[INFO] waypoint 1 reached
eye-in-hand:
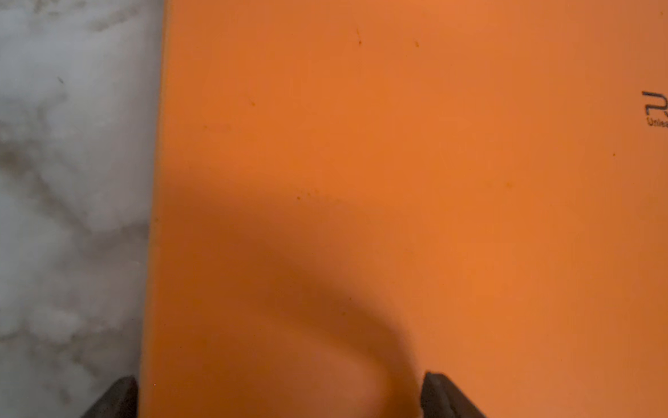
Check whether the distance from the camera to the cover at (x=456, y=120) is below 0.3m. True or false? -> True.
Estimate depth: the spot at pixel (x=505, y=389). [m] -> 0.114m.
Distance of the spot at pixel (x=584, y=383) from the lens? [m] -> 0.125m.
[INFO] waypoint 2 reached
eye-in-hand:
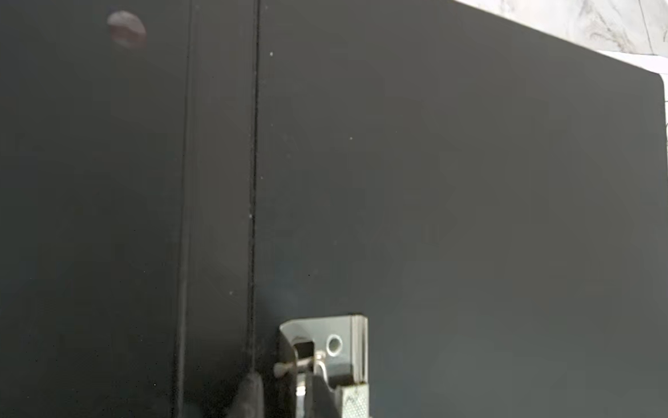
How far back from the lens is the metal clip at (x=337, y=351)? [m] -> 0.111m.
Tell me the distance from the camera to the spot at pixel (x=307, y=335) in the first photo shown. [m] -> 0.096m.
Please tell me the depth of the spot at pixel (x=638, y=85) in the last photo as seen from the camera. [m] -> 0.224m.
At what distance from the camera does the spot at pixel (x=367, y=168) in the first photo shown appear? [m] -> 0.108m.
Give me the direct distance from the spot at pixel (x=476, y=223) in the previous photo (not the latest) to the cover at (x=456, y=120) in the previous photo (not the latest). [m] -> 0.030m.
